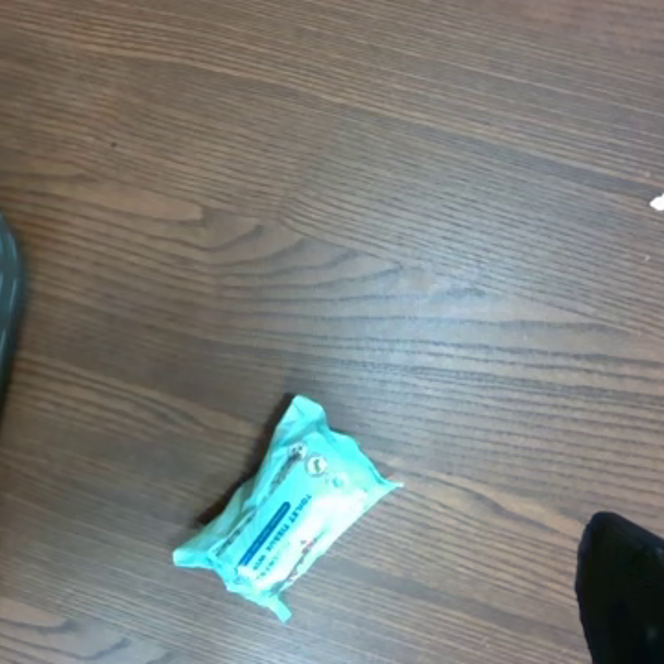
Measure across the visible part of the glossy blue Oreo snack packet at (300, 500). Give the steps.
Real size ≈ 11.3 cm
Edge pixels: (231, 589), (349, 438)
Size in pixels = √((349 − 231)² + (589 − 438)²) = 192 px
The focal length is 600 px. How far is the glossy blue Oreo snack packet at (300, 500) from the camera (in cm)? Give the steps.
Distance from the camera = focal length × real size / size in pixels = 600 × 11.3 / 192 = 35.3 cm
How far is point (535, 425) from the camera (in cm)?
38.0
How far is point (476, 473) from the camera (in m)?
0.382
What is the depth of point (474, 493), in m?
0.382
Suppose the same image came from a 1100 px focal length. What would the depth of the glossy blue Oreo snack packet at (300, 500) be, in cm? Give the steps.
Distance from the camera = focal length × real size / size in pixels = 1100 × 11.3 / 192 = 64.7 cm
